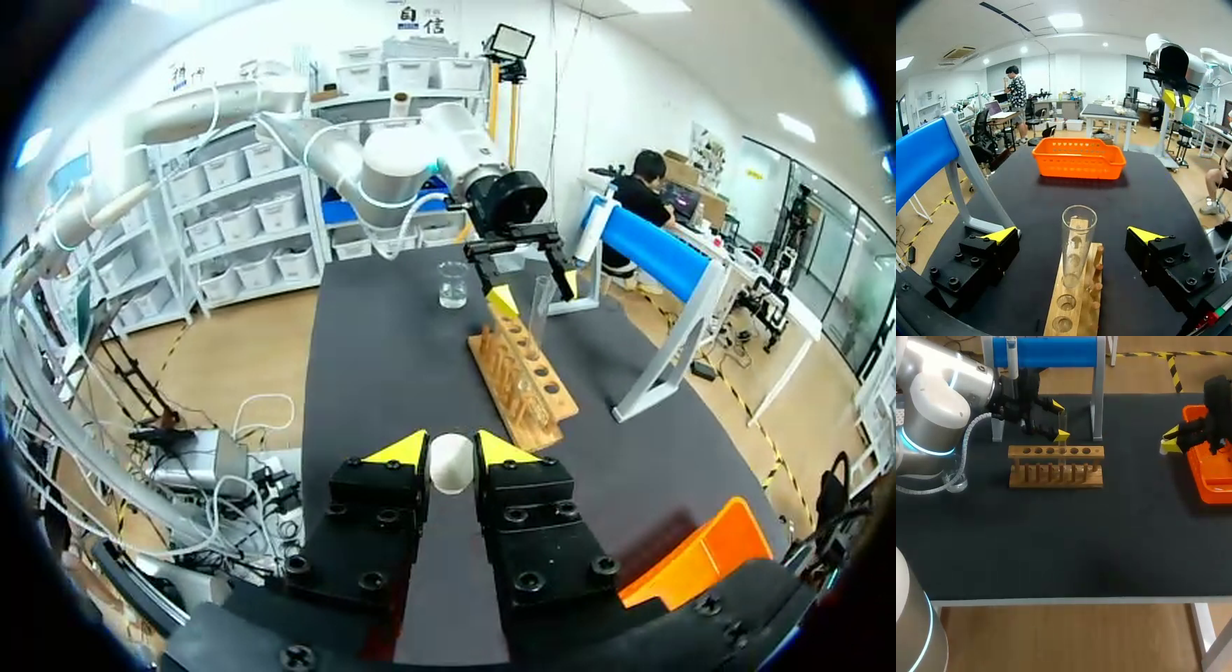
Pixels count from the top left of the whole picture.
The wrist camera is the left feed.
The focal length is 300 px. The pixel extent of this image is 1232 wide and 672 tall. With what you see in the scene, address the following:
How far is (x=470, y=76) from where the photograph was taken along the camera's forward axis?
1.376 m

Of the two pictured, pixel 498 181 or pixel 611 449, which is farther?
pixel 611 449

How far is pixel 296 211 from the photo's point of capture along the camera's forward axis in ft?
5.488

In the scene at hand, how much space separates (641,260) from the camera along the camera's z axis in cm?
37.4

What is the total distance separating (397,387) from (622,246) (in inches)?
17.09

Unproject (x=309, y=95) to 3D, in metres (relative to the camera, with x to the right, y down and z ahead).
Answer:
(-0.869, -1.392, 1.196)

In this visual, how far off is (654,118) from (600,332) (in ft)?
11.655

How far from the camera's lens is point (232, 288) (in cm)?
178.5

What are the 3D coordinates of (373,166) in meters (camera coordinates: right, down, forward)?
(-0.111, -0.225, 0.360)

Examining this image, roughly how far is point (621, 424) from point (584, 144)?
294.5 cm

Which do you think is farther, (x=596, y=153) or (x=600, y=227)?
(x=596, y=153)

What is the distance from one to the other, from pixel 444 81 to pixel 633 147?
2357 millimetres

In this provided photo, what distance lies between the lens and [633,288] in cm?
214.8

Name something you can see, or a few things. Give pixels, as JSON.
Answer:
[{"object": "glass beaker", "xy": [451, 285]}, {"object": "small white stopper", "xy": [451, 468]}]

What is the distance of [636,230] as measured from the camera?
38.1cm

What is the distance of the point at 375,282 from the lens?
0.724 m

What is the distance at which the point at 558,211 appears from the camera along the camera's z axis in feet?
9.030

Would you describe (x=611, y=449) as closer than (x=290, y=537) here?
Yes
